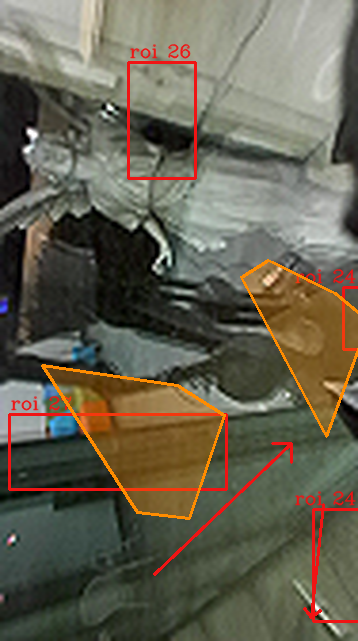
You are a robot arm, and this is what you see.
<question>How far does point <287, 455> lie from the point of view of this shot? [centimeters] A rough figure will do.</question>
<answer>92 centimetres</answer>
